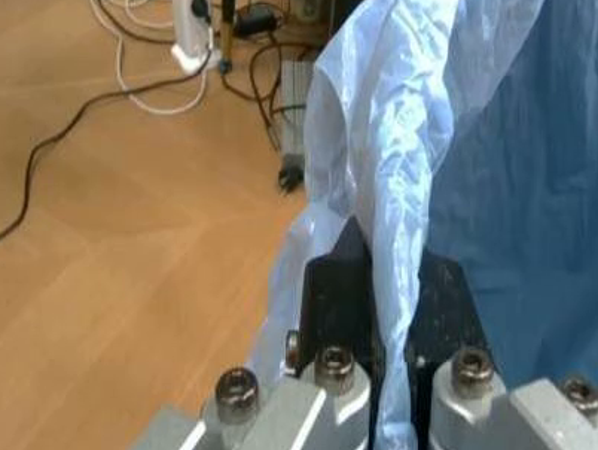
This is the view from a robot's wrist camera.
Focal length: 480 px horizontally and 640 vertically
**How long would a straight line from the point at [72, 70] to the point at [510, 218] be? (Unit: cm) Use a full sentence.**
Measured point to point, the point at [72, 70] and the point at [510, 218] are 113.6 centimetres apart.

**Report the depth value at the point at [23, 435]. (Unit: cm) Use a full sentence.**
The point at [23, 435] has a depth from the camera of 65.9 centimetres.

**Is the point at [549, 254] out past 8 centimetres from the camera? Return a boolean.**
true

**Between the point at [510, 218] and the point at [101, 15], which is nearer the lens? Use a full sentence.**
Looking at the point at [101, 15] and the point at [510, 218], what sits nearer the lens is the point at [510, 218].

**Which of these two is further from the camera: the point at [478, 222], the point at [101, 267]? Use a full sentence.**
Ranking the point at [478, 222] and the point at [101, 267] by depth, the farther comes out as the point at [101, 267].

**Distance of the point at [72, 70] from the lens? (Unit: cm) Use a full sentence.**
Measured from the camera, the point at [72, 70] is 112.5 centimetres away.

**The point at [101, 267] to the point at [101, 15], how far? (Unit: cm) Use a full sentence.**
The straight-line distance between the point at [101, 267] and the point at [101, 15] is 65.2 centimetres.

